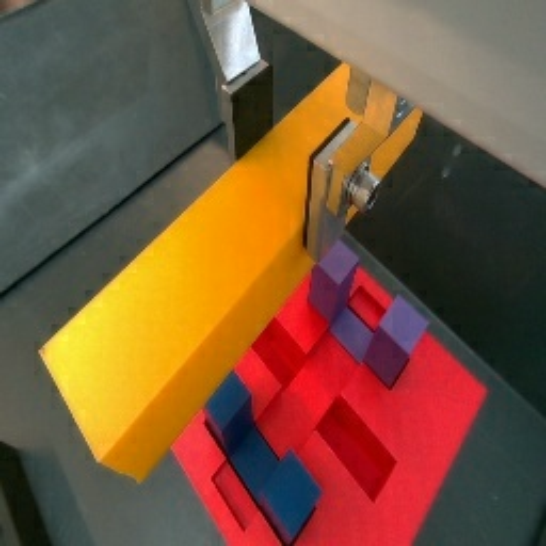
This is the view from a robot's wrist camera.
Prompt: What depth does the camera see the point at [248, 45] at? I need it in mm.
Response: 128mm

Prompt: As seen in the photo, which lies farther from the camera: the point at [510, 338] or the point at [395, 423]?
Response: the point at [510, 338]

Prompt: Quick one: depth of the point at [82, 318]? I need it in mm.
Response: 106mm

